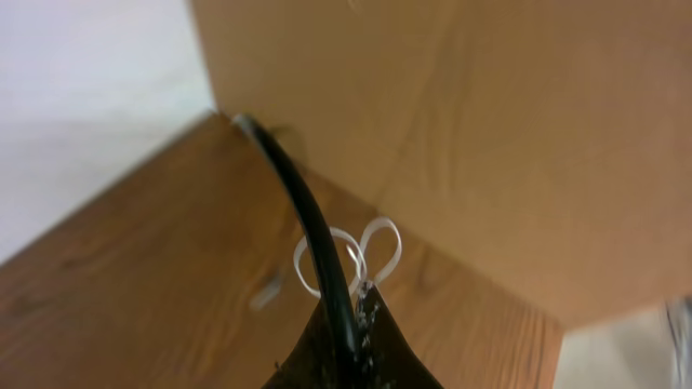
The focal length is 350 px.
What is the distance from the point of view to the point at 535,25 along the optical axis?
0.296 m

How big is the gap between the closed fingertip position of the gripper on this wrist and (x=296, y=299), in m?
0.497

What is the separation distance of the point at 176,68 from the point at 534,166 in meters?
0.584

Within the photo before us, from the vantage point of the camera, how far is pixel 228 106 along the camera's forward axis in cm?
71.2

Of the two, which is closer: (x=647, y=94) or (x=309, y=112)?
(x=647, y=94)

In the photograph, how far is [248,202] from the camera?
654 mm

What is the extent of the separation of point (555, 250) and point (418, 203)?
20.1 cm

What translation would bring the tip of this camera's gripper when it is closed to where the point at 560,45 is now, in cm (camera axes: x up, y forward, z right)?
(16.0, 20.2, 18.6)

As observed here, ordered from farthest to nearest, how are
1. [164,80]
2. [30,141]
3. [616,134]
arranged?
[164,80] > [30,141] > [616,134]

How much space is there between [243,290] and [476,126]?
42.3 cm

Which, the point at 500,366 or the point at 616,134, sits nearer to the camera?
the point at 616,134

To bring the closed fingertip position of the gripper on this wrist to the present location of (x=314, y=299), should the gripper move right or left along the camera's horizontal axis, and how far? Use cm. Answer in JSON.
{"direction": "left", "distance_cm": 4.7}

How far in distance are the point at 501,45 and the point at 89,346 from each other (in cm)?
64.4

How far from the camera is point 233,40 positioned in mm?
558

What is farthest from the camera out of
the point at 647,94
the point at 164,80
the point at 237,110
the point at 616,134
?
the point at 237,110

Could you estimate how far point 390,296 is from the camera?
585 mm

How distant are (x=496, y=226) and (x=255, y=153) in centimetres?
47.2

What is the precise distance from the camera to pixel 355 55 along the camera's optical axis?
43.8cm

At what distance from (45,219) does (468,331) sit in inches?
27.52

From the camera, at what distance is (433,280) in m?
0.609

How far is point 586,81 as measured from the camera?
0.304 m

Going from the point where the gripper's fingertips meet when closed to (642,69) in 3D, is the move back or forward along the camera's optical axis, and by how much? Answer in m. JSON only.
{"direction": "forward", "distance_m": 0.181}

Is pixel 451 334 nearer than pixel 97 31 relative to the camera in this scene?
No

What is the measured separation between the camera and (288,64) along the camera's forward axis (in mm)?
523

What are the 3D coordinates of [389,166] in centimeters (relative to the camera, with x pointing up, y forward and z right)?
(4.1, 55.1, 7.3)

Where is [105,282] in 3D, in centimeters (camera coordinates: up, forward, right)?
(-14.0, 54.4, -37.2)

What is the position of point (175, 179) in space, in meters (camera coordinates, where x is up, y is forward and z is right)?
(0.025, 0.662, -0.316)
